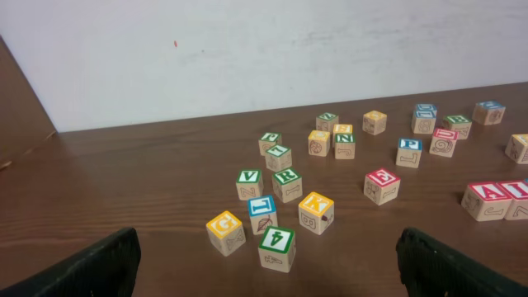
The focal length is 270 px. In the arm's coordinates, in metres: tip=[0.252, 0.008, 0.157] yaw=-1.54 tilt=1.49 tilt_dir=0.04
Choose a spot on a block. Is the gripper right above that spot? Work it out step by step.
Block: at (224, 227)
Spot straight below the gripper: below the picture
Error right in the picture ≈ -0.058 m
Error up in the picture ≈ 0.139 m
Picture right, in the arm's axes = (cos(yaw), sin(yaw)) = (cos(-1.54), sin(-1.54)) = (0.031, -1.000)
Picture up, in the arm's axes = (-sin(yaw), cos(yaw)) = (1.000, 0.031)
Move = error right × picture right + error up × picture up = -0.058 × (0.031, -1.000) + 0.139 × (1.000, 0.031) = (0.137, 0.062) m
New position = tip + move = (0.252, 0.008) + (0.137, 0.062) = (0.389, 0.070) m
Distance to move = √(0.137² + 0.062²) = 0.150 m
Lined up (within 0.02 m)? 0.150 ≥ 0.02, so no
